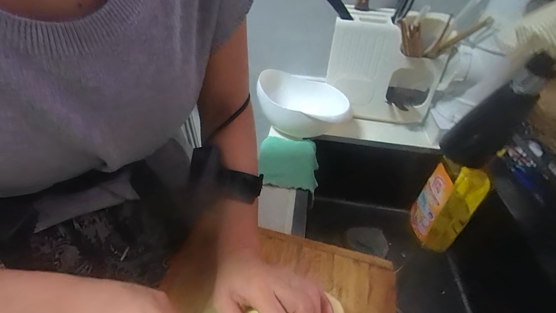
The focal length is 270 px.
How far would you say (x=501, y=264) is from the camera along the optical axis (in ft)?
1.57

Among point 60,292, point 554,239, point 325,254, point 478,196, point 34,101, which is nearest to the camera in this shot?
point 34,101

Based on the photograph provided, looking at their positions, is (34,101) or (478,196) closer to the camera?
(34,101)

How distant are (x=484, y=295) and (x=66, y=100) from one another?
2.298 ft

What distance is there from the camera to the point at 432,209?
1.826 ft

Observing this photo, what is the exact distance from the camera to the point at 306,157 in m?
0.55

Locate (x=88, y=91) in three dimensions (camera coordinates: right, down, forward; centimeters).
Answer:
(-13.1, -4.5, 18.5)

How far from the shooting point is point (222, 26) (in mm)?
259

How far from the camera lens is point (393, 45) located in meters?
0.57

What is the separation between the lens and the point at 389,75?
602 mm

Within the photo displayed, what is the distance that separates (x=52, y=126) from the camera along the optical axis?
179mm

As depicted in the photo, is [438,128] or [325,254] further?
[438,128]

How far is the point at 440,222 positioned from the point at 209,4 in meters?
0.65

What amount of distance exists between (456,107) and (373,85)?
181 mm

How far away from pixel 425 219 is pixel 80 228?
0.62 m

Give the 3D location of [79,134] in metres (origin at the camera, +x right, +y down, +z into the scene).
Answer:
(-0.143, -0.016, 0.192)

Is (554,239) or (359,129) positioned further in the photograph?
(359,129)

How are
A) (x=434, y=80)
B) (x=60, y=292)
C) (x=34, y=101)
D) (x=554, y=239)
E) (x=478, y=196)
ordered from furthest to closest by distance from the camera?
1. (x=434, y=80)
2. (x=478, y=196)
3. (x=554, y=239)
4. (x=60, y=292)
5. (x=34, y=101)

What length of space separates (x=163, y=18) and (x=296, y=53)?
531 mm

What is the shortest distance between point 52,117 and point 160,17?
10.2 centimetres

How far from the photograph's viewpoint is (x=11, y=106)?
16.2cm

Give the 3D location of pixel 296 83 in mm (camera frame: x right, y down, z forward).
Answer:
(42, -167, 607)

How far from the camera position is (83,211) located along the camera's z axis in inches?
11.26
